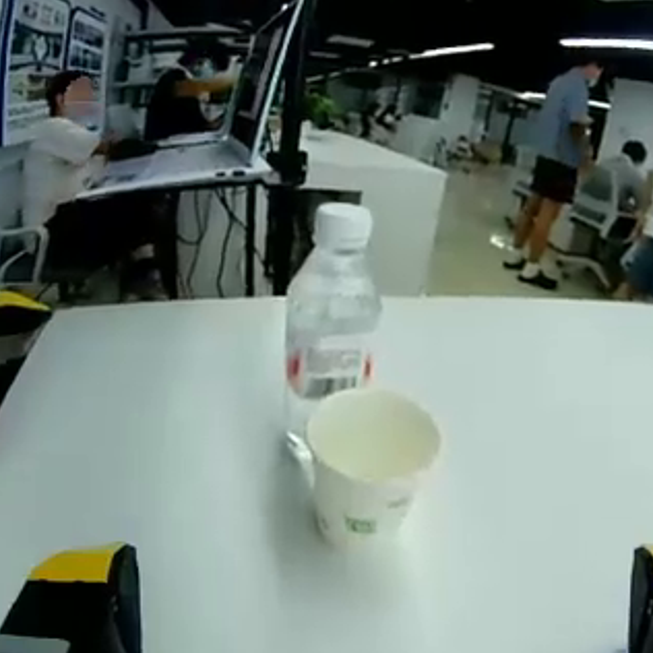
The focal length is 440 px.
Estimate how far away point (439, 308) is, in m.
0.575
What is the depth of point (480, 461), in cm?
34.1
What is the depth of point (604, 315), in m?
0.671
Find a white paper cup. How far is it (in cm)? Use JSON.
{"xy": [375, 443], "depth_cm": 25.5}
